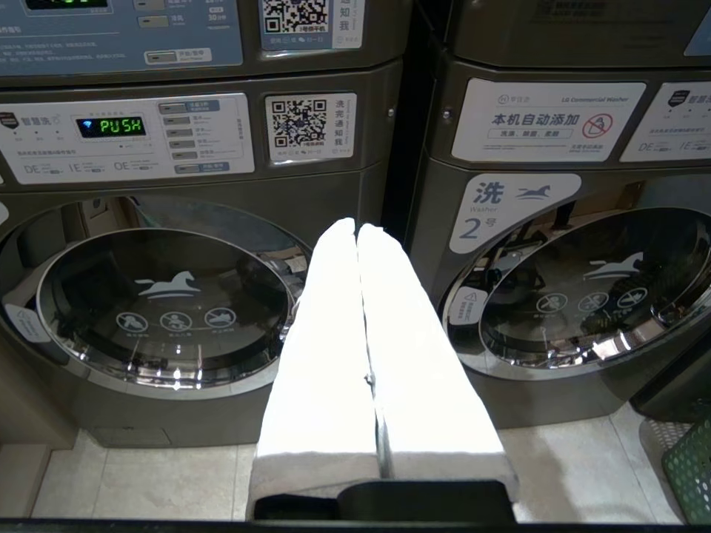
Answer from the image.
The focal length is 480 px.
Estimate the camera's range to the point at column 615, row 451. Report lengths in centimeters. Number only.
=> 129.4
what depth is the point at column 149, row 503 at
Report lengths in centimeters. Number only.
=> 112.2
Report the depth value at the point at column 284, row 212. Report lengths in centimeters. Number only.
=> 64.5
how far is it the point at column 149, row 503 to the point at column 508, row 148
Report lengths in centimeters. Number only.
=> 111.3
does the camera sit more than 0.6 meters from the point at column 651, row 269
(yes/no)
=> yes
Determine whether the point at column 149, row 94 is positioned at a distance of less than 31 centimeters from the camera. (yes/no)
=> no
